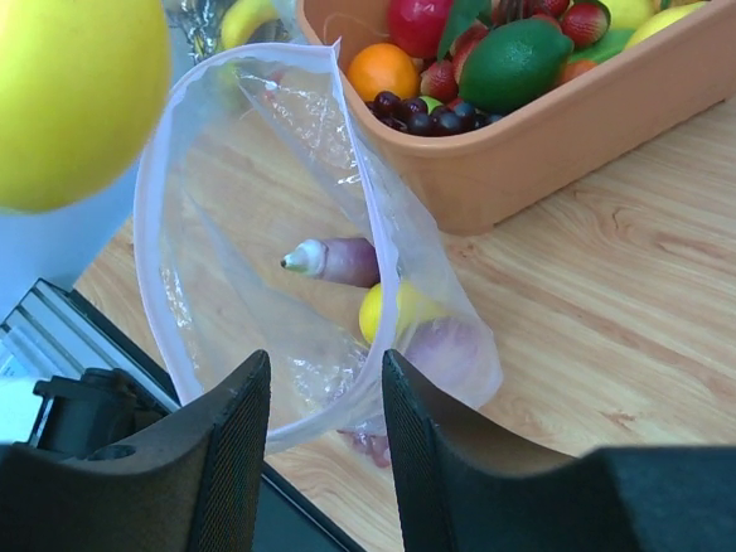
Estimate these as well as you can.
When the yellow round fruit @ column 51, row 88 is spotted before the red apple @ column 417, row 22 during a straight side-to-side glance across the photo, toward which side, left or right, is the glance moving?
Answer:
Right
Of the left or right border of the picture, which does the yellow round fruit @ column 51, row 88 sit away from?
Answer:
Right
